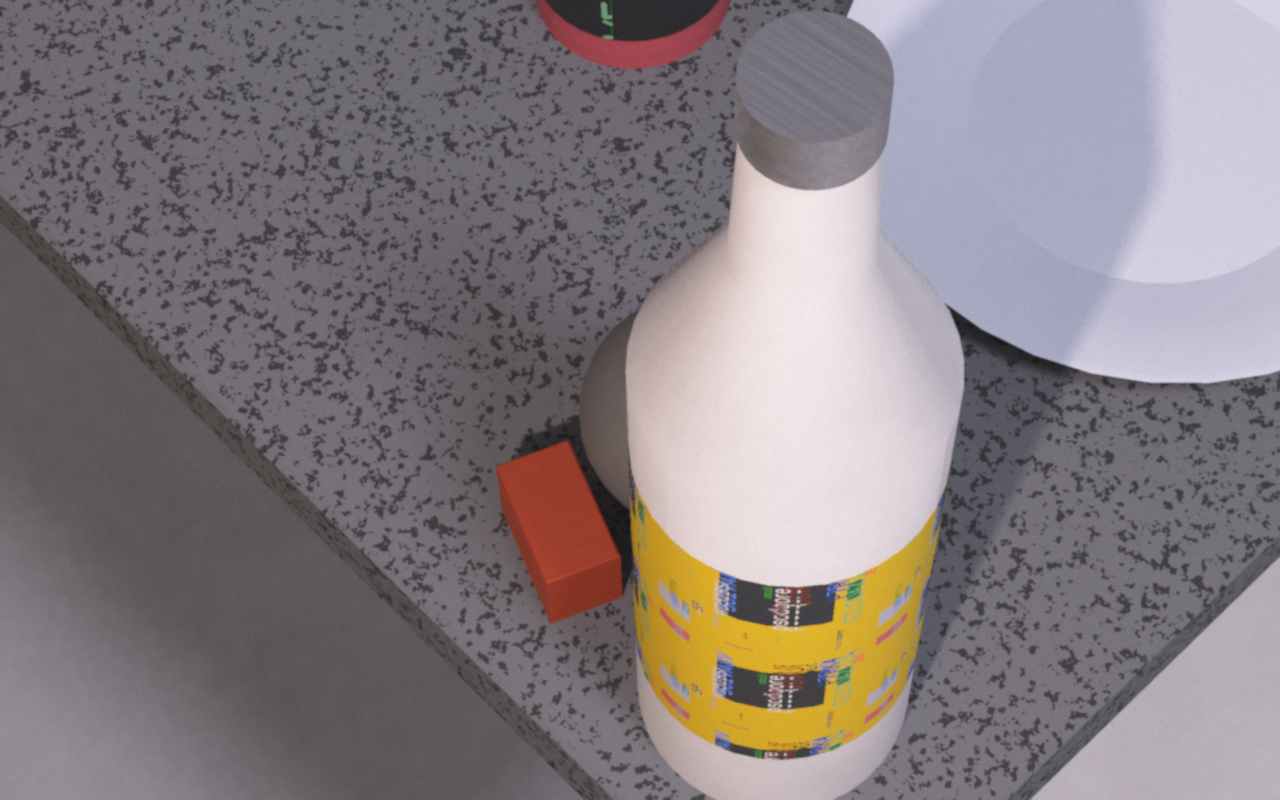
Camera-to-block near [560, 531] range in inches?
It's about 32.0 inches away.

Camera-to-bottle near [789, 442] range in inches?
It's about 24.6 inches away.

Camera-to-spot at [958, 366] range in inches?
It's about 25.6 inches away.

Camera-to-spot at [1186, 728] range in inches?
It's about 60.4 inches away.

